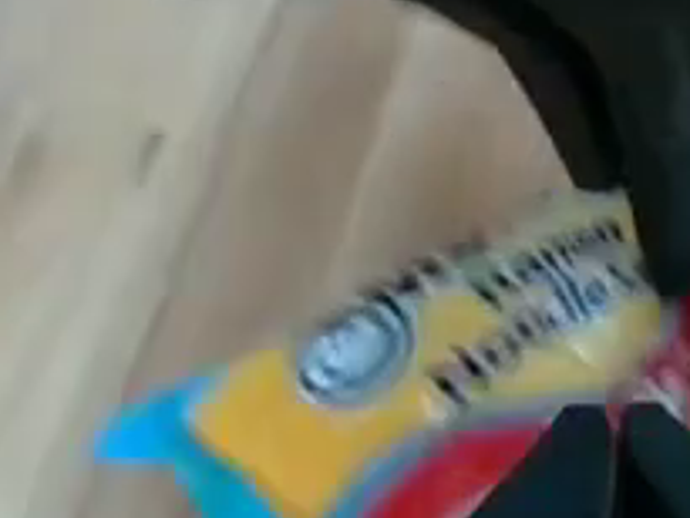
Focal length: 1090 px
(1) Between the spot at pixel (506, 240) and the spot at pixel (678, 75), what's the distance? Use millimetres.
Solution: The straight-line distance between the spot at pixel (506, 240) and the spot at pixel (678, 75) is 46 mm.
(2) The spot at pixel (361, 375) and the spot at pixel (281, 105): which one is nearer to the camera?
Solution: Between the spot at pixel (361, 375) and the spot at pixel (281, 105), the one more in the foreground is the spot at pixel (361, 375).
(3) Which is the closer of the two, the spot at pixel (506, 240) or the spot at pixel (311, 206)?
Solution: Between the spot at pixel (506, 240) and the spot at pixel (311, 206), the one that comes first in depth is the spot at pixel (506, 240).
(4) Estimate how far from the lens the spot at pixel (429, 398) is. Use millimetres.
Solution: The spot at pixel (429, 398) sits 174 mm from the camera.
